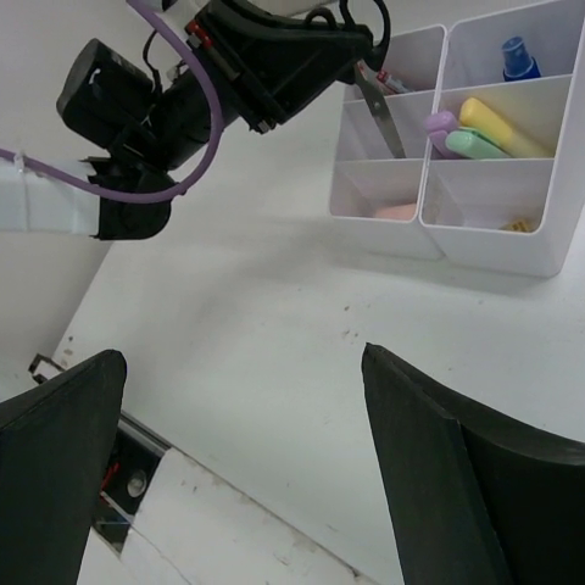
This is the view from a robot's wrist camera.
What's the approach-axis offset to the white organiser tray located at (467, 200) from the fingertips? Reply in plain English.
Approx. 243mm.
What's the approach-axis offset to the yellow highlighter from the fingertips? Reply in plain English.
Approx. 251mm.
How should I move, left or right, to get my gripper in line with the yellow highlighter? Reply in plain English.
The answer is right.
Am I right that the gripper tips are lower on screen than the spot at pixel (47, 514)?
No.
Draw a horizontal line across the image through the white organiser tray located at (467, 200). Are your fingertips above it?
No.
